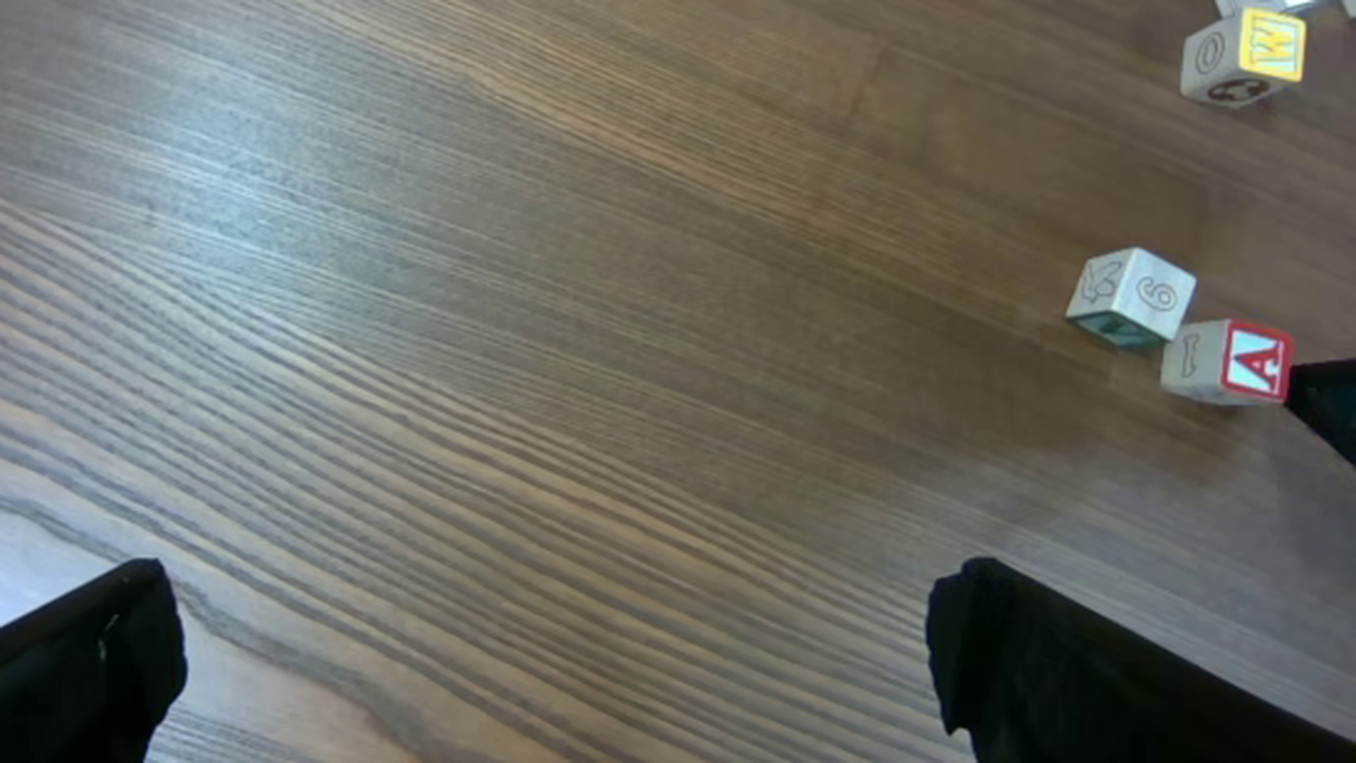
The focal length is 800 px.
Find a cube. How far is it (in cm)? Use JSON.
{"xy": [1134, 290], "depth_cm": 32.8}
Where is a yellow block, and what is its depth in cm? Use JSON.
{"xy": [1270, 30], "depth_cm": 34.9}
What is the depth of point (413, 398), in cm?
32.7
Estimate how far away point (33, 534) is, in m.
0.31
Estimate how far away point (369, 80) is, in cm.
34.3
